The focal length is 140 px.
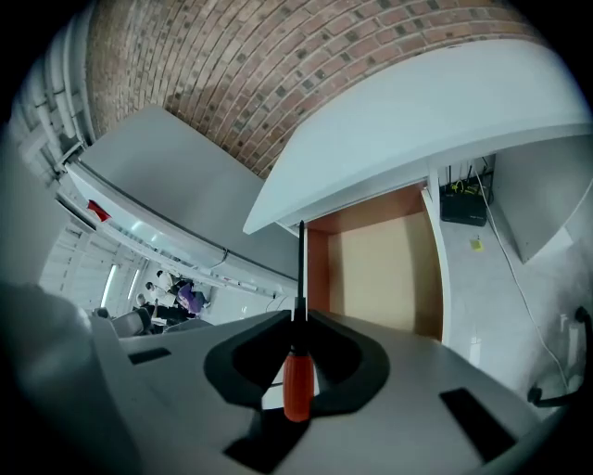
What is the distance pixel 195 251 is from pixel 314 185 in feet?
1.921

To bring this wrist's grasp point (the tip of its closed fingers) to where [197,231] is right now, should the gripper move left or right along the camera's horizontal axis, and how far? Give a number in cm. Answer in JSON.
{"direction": "left", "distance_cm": 40.4}

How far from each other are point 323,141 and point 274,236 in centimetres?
60.7

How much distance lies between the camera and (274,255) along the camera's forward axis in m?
0.759

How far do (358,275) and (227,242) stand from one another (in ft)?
1.754

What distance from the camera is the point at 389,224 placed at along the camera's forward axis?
1.034 feet

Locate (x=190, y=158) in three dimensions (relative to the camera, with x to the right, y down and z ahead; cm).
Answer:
(-51.5, -39.2, 50.7)

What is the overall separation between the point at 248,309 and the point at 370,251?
1759 millimetres

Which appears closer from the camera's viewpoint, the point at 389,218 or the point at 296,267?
the point at 389,218

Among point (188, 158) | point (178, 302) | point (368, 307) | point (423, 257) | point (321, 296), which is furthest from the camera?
point (178, 302)

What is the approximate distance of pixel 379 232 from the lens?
33.0cm

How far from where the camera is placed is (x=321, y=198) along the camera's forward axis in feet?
0.536

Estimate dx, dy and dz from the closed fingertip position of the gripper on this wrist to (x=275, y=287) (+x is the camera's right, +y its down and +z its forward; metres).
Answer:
(-0.141, 0.237, 0.741)

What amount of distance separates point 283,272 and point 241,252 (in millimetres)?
263

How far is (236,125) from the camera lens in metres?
0.578

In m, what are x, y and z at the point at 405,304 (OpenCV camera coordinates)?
(0.233, 0.140, 0.248)

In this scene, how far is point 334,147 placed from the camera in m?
0.195

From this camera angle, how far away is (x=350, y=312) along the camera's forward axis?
12.94 inches

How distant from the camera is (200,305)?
7.639ft

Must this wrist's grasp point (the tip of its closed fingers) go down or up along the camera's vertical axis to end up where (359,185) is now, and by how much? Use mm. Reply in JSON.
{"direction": "up", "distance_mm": 135}

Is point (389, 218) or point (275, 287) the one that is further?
point (275, 287)

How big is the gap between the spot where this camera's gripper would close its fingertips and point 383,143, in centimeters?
19.0

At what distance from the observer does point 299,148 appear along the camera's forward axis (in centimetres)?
32.2

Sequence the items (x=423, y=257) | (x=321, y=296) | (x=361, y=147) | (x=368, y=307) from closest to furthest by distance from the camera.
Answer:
1. (x=361, y=147)
2. (x=423, y=257)
3. (x=368, y=307)
4. (x=321, y=296)

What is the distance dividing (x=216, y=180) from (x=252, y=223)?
0.512m

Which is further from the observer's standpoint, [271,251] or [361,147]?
[271,251]

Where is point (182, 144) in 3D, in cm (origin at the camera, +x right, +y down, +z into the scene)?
(-56.7, -46.8, 47.8)
